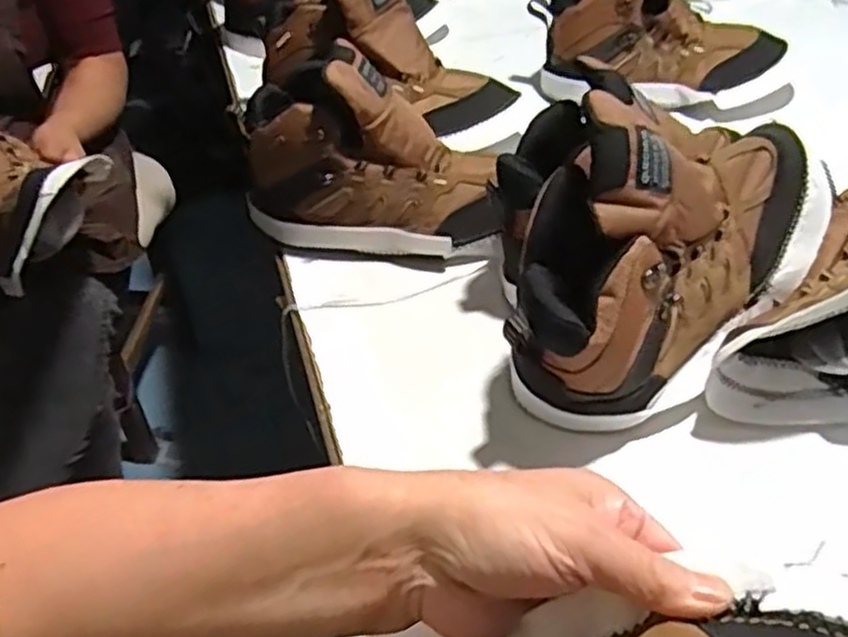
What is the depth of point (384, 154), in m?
0.607
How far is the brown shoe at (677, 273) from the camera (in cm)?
53.3
